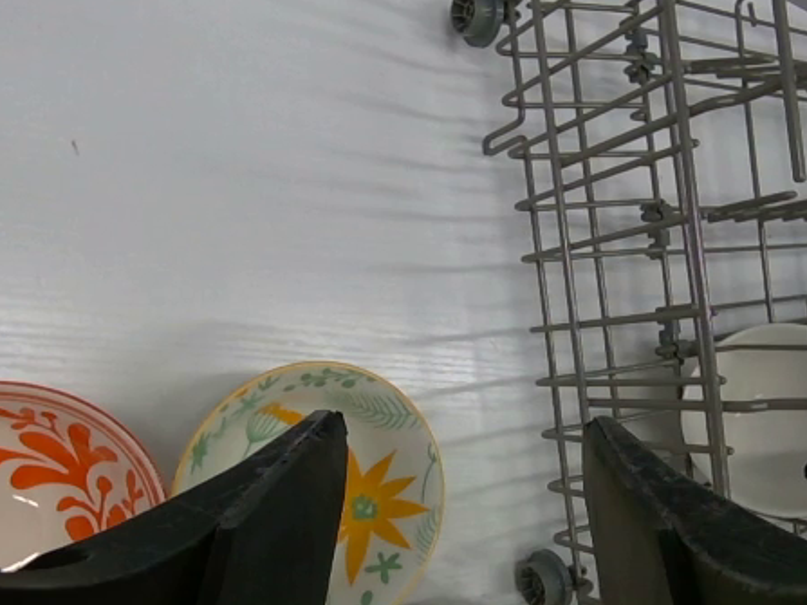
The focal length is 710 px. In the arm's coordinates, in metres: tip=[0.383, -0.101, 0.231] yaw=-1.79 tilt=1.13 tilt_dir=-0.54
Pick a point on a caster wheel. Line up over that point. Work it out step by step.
Caster wheel: pixel (544, 577)
Where the gripper would land: (227, 438)
Offset right in the image ≈ 0.174 m
Offset up in the image ≈ -0.077 m
Image right, in the arm's axes = (cos(yaw), sin(yaw)) = (cos(-1.79), sin(-1.79)) = (-0.217, -0.976)
Image up, in the arm's axes = (-sin(yaw), cos(yaw)) = (0.976, -0.217)
Move = offset right × image right + offset up × image up = 0.174 × (-0.217, -0.976) + (-0.077) × (0.976, -0.217) = (-0.113, -0.153) m
New position = tip + move = (0.383, -0.101) + (-0.113, -0.153) = (0.270, -0.254) m
Length of the move = √((-0.113)² + (-0.153)²) = 0.190 m
Lined up already (within 0.02 m)? 0.190 ≥ 0.02, so no
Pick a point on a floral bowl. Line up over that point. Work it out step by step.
Floral bowl: pixel (394, 495)
Where the gripper would land: (227, 438)
Offset right in the image ≈ 0.073 m
Offset up in the image ≈ -0.027 m
Image right, in the arm's axes = (cos(yaw), sin(yaw)) = (cos(-1.79), sin(-1.79)) = (-0.217, -0.976)
Image up, in the arm's axes = (-sin(yaw), cos(yaw)) = (0.976, -0.217)
Move = offset right × image right + offset up × image up = 0.073 × (-0.217, -0.976) + (-0.027) × (0.976, -0.217) = (-0.042, -0.065) m
New position = tip + move = (0.383, -0.101) + (-0.042, -0.065) = (0.341, -0.166) m
Length of the move = √((-0.042)² + (-0.065)²) = 0.077 m
Lined up already (within 0.02 m)? 0.077 ≥ 0.02, so no
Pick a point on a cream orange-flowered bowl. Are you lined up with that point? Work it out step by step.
Cream orange-flowered bowl: pixel (22, 468)
Where the gripper would land: (227, 438)
Offset right in the image ≈ -0.079 m
Offset up in the image ≈ -0.012 m
Image right, in the arm's axes = (cos(yaw), sin(yaw)) = (cos(-1.79), sin(-1.79)) = (-0.217, -0.976)
Image up, in the arm's axes = (-sin(yaw), cos(yaw)) = (0.976, -0.217)
Move = offset right × image right + offset up × image up = -0.079 × (-0.217, -0.976) + (-0.012) × (0.976, -0.217) = (0.005, 0.080) m
New position = tip + move = (0.383, -0.101) + (0.005, 0.080) = (0.388, -0.021) m
Length of the move = √(0.005² + 0.080²) = 0.080 m
Lined up (within 0.02 m)? 0.080 ≥ 0.02, so no
